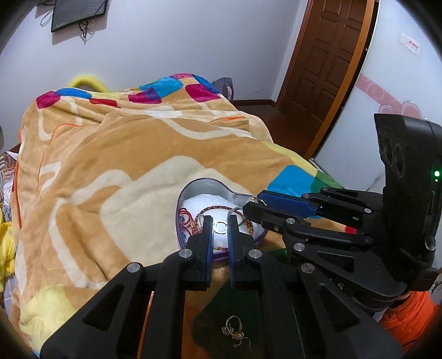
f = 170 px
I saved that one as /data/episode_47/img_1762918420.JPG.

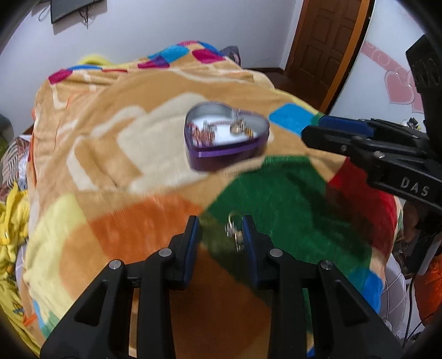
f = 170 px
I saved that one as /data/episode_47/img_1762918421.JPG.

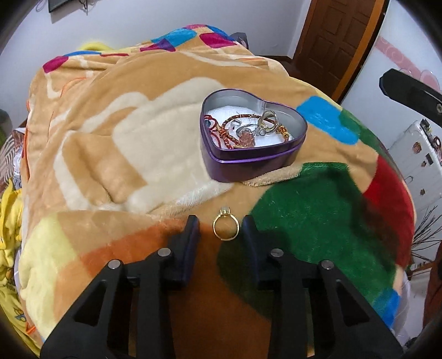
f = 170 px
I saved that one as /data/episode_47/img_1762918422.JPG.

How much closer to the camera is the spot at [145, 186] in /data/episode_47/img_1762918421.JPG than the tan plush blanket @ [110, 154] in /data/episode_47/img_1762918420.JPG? 46 millimeters
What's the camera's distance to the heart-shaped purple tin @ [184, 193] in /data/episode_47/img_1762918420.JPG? 182 millimeters
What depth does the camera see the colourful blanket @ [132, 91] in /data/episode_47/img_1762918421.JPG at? 228 millimeters
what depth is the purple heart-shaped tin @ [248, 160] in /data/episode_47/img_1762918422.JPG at 117 millimeters
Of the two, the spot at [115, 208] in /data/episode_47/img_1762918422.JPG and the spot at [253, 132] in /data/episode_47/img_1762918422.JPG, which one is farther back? the spot at [253, 132] in /data/episode_47/img_1762918422.JPG
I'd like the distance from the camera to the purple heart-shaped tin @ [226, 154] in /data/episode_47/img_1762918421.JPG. 164 millimeters
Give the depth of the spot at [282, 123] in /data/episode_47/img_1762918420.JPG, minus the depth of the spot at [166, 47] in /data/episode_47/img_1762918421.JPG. 747 millimeters
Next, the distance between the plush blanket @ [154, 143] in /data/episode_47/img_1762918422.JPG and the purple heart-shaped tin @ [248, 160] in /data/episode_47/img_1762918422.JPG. 91 millimeters
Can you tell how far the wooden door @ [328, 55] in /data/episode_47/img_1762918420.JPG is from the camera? 1113 millimeters
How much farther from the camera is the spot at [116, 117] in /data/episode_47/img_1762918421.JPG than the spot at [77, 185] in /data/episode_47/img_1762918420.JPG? 38 millimeters
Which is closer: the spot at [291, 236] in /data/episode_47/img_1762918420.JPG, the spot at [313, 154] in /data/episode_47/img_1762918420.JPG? the spot at [291, 236] in /data/episode_47/img_1762918420.JPG
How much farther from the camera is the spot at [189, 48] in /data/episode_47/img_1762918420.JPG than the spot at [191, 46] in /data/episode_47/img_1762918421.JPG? 501 millimeters
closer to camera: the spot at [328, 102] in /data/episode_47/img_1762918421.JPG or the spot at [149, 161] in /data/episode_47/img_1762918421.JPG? the spot at [149, 161] in /data/episode_47/img_1762918421.JPG
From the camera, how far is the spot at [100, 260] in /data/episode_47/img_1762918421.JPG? 84 millimeters
